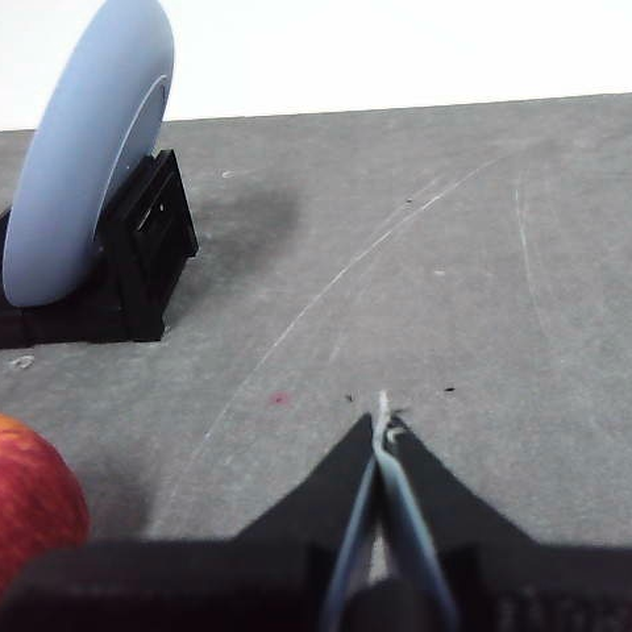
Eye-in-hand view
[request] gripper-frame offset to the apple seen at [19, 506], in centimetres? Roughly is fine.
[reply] Left: 12 centimetres, then down: 6 centimetres, then forward: 4 centimetres
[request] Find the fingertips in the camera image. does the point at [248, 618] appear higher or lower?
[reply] Lower
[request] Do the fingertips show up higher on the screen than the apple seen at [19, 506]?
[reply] Yes
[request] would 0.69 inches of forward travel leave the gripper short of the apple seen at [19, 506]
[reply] Yes
